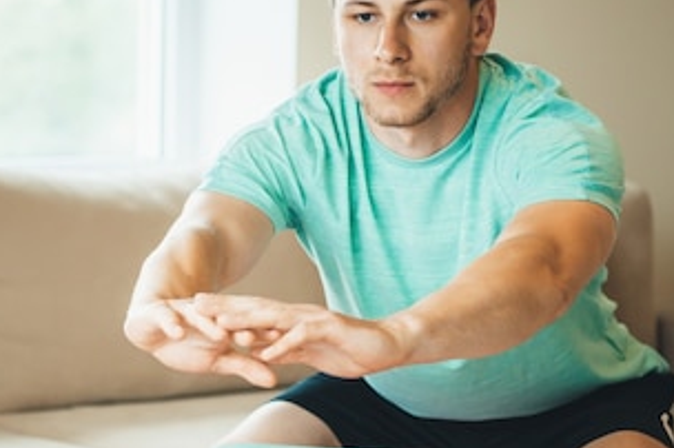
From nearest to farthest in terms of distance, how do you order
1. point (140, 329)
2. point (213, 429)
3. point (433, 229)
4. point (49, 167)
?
point (140, 329), point (433, 229), point (213, 429), point (49, 167)

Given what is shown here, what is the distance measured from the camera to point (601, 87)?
4479 mm

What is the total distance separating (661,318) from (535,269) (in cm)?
195

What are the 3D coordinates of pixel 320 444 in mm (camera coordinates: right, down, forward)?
(-23, 305, 2523)

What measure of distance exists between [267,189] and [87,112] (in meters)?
1.68

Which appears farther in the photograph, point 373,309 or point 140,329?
point 373,309

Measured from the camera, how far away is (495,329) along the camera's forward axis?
6.92ft

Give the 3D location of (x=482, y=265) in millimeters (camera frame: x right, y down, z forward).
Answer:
(170, 48, 2156)

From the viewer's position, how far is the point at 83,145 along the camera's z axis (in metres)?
4.14

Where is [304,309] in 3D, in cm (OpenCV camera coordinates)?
(-4, 10, 203)

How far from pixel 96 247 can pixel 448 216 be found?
1.07 metres

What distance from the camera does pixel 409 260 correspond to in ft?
8.31

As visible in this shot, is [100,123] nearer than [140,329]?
No

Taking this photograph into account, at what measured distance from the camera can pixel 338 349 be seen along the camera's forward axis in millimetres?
2048

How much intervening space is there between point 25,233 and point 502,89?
112 centimetres

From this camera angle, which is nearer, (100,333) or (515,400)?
(515,400)

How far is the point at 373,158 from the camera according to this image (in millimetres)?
2568

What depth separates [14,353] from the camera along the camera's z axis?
129 inches

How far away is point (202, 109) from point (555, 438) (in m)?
1.92

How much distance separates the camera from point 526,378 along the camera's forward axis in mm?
2510

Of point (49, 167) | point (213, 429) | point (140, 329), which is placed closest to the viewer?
point (140, 329)

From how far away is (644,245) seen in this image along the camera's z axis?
3.85 metres

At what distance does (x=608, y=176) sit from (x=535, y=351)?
285 mm
